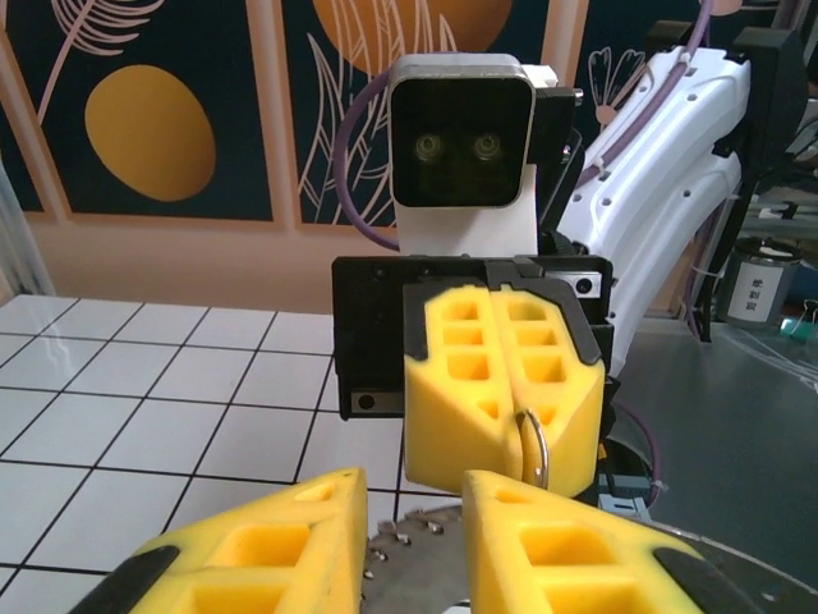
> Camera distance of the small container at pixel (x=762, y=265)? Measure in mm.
Roughly 659 mm.
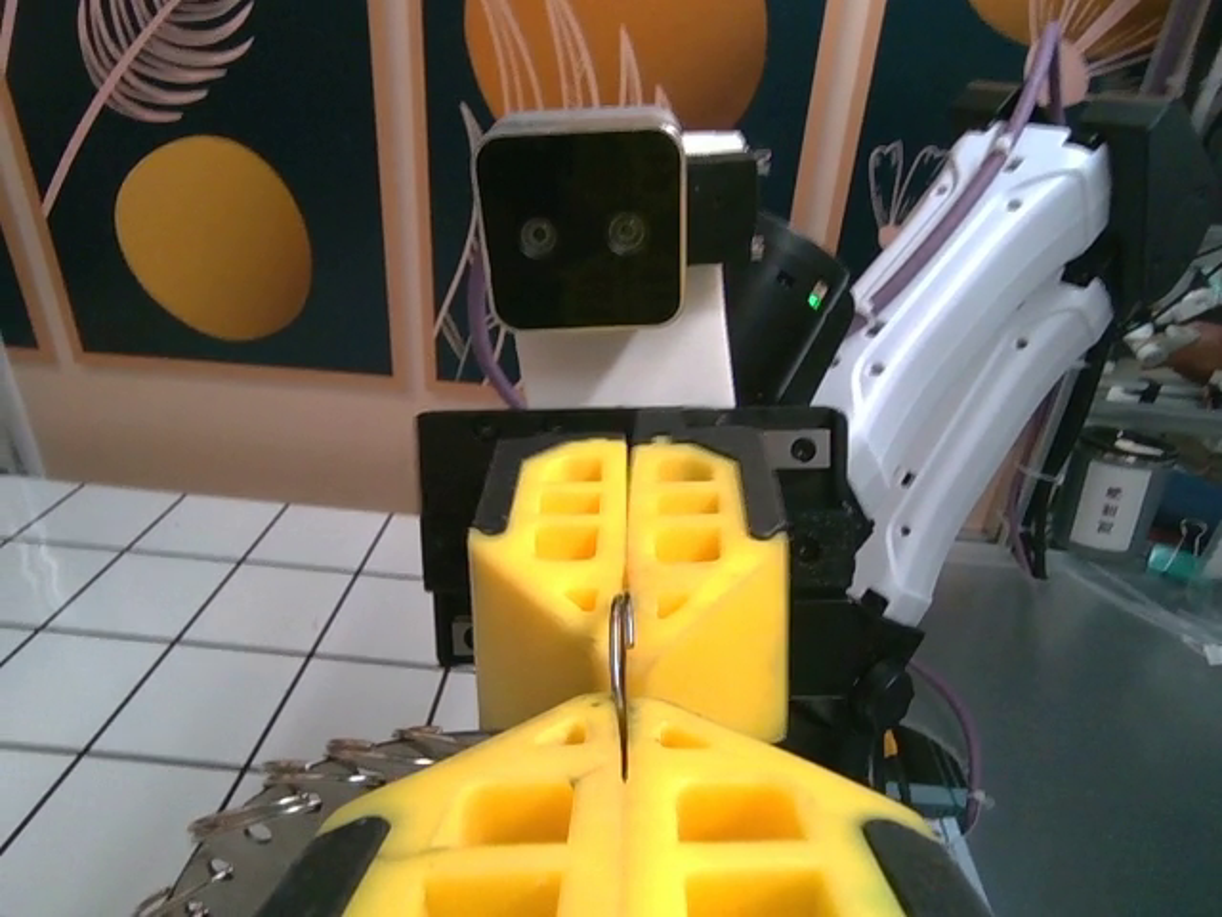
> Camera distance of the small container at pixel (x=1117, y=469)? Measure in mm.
Roughly 666 mm.
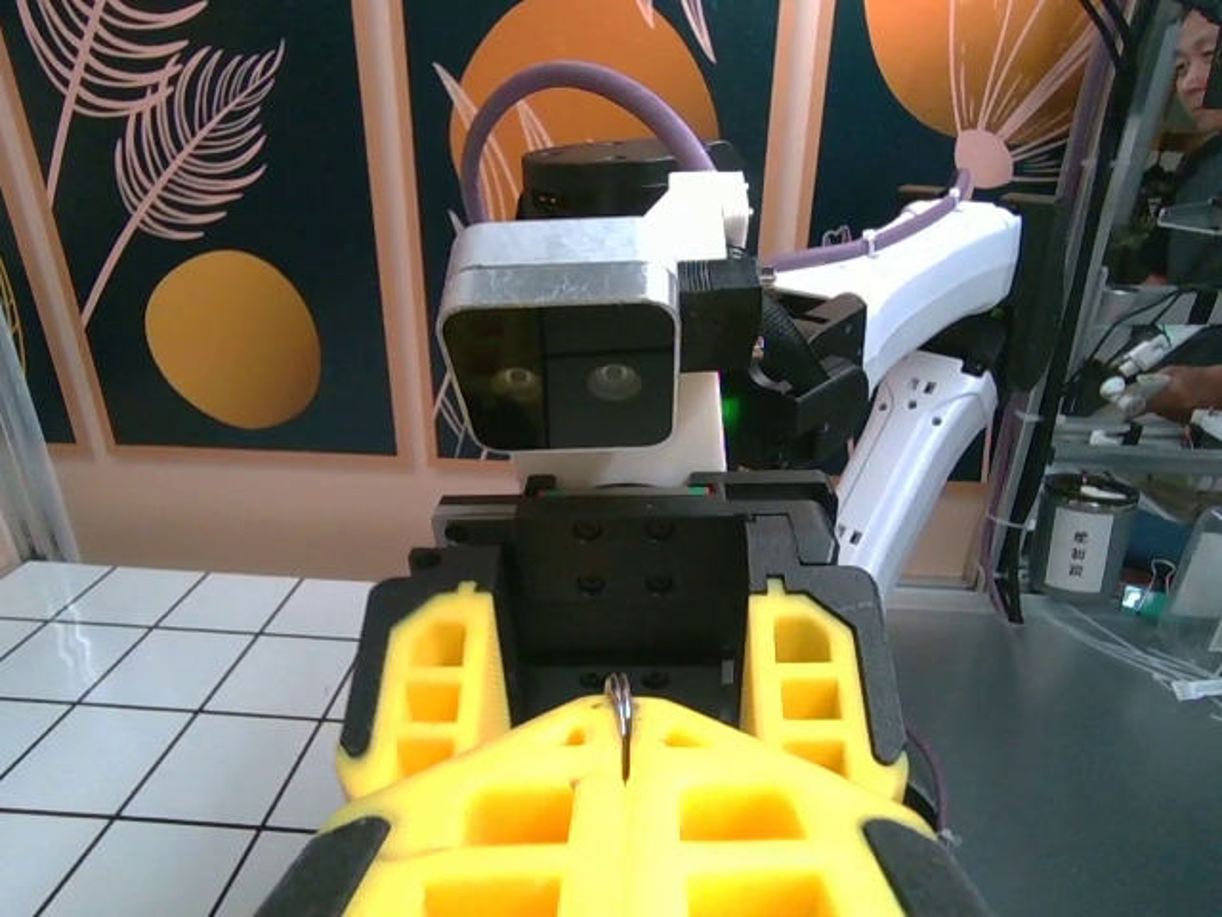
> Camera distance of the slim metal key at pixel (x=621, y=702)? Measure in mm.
Roughly 88 mm.
